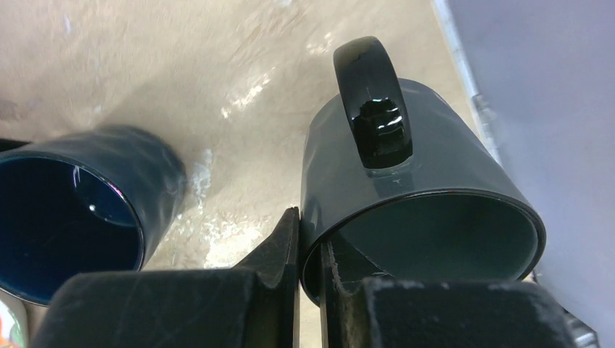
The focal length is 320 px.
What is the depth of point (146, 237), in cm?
16.1
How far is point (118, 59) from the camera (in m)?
0.205
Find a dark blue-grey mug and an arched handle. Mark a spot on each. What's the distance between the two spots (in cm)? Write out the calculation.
Dark blue-grey mug: at (77, 179), depth ≈ 21.8 cm
Arched handle: at (370, 90), depth ≈ 9.3 cm
Gap in the image plane ≈ 18.3 cm
Depth gap = 21.8 − 9.3 = 12.5 cm
Total distance = √(gap in the image plane² + depth gap²) = √(18.3² + 12.5²) = 22.2 cm
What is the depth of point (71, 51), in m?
0.202
